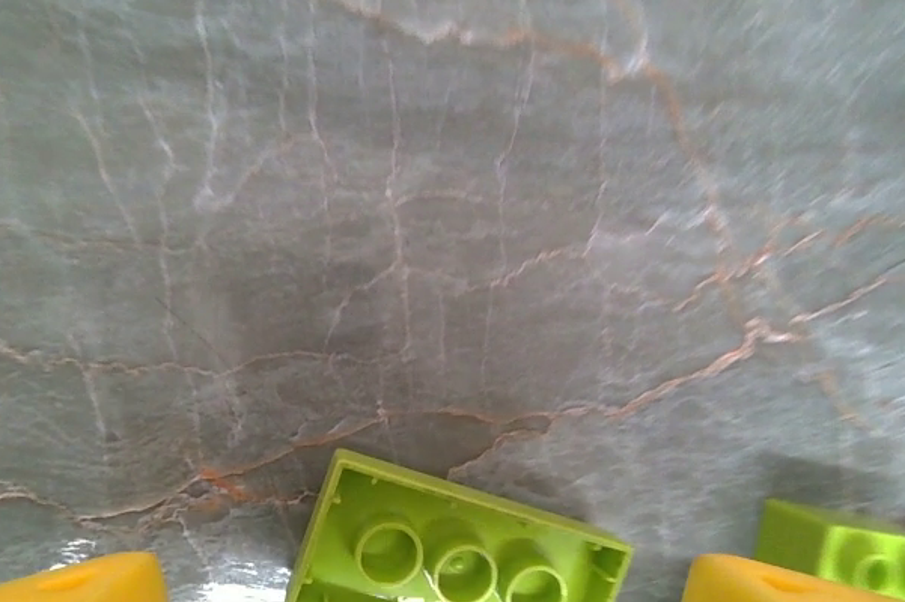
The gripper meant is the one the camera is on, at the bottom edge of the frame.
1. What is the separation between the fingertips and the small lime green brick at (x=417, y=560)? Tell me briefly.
25mm, roughly.
